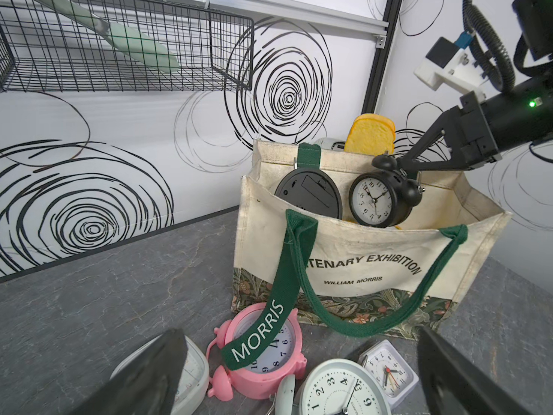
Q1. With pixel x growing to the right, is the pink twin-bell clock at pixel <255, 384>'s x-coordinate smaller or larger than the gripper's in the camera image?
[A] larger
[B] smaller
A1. B

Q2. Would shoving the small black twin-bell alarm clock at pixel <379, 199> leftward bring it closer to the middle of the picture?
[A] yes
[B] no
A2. A

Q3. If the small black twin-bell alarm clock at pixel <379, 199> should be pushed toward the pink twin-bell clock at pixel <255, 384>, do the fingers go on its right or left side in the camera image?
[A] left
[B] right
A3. B

